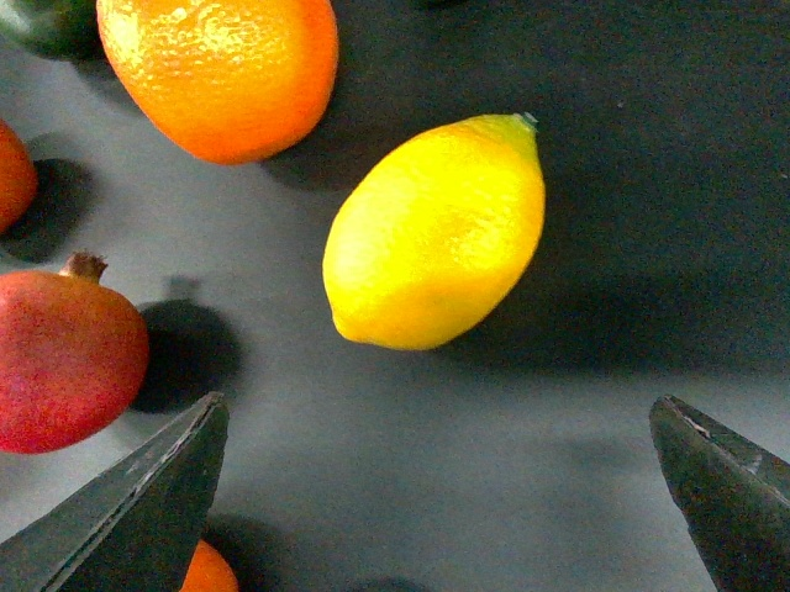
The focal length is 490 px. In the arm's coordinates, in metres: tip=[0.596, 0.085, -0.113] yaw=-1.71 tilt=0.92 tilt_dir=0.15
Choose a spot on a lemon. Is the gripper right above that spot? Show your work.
Lemon: at (435, 233)
Going straight down, the gripper lands at: (499, 441)
Offset right in the picture ~ -0.006 m
Offset up in the picture ~ 0.054 m
Picture right, in the arm's axes = (cos(yaw), sin(yaw)) = (cos(-1.71), sin(-1.71)) = (-0.139, -0.990)
Picture up, in the arm's axes = (-sin(yaw), cos(yaw)) = (0.990, -0.139)
Move = offset right * picture right + offset up * picture up = -0.006 * (-0.139, -0.990) + 0.054 * (0.990, -0.139) = (0.054, -0.002) m
Goal = tip + move = (0.596, 0.085) + (0.054, -0.002) = (0.650, 0.083) m
Distance to move = sqrt(0.054**2 + (-0.002)**2) = 0.054 m
Lined up (within 0.02 m)? 0.054 >= 0.02, so no
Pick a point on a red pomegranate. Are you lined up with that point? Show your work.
Red pomegranate: at (67, 364)
Going straight down, the gripper lands at: (499, 441)
Offset right in the picture ~ -0.156 m
Offset up in the picture ~ 0.027 m
Picture right, in the arm's axes = (cos(yaw), sin(yaw)) = (cos(-1.71), sin(-1.71)) = (-0.139, -0.990)
Picture up, in the arm's axes = (-sin(yaw), cos(yaw)) = (0.990, -0.139)
Move = offset right * picture right + offset up * picture up = -0.156 * (-0.139, -0.990) + 0.027 * (0.990, -0.139) = (0.048, 0.151) m
Goal = tip + move = (0.596, 0.085) + (0.048, 0.151) = (0.644, 0.236) m
Distance to move = sqrt(0.048**2 + 0.151**2) = 0.158 m
Lined up (within 0.02 m)? 0.158 >= 0.02, so no
